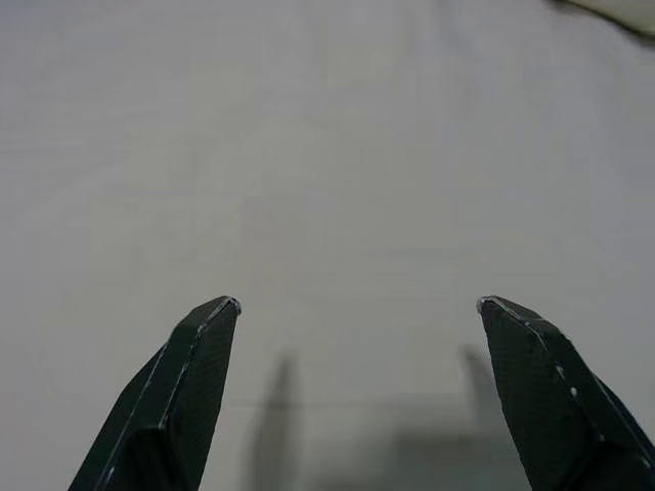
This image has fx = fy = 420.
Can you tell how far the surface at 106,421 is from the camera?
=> approximately 6.6 cm
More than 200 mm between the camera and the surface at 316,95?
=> yes
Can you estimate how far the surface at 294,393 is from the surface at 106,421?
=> approximately 10.1 cm
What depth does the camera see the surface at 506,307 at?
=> approximately 10.0 cm
